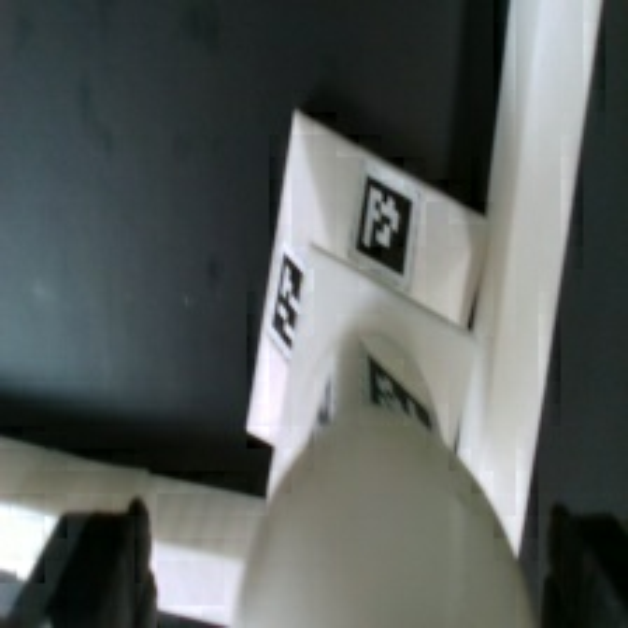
What is the depth value of the spot at pixel 528,351? In meters, please. Tell me briefly.
Answer: Along the camera's viewing axis, the spot at pixel 528,351 is 0.178 m out.
What is the depth value of the spot at pixel 4,180? In meters, please. Tell me briefly.
Answer: Along the camera's viewing axis, the spot at pixel 4,180 is 0.207 m out.
What is the depth value of the spot at pixel 186,152? In meters, please. Tell me briefly.
Answer: Along the camera's viewing axis, the spot at pixel 186,152 is 0.200 m out.
